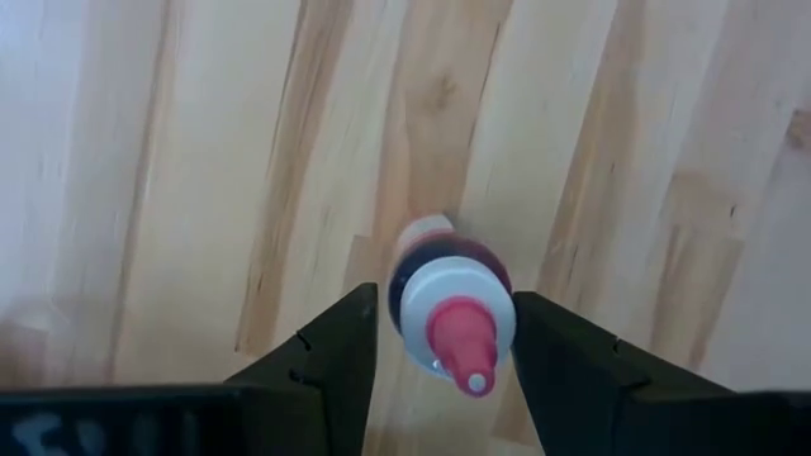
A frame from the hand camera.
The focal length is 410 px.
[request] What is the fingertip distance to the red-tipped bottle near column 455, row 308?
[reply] 2.1cm away.
